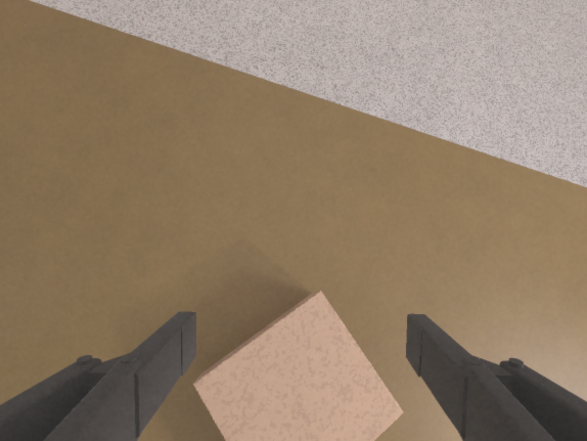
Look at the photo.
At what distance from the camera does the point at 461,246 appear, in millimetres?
410 millimetres
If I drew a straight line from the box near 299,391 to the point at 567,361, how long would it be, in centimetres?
35.2 centimetres
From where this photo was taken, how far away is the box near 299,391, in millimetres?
294 millimetres
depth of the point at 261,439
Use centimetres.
28.1 centimetres
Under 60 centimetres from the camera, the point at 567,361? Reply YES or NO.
YES
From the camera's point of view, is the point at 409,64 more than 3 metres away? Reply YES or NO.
NO
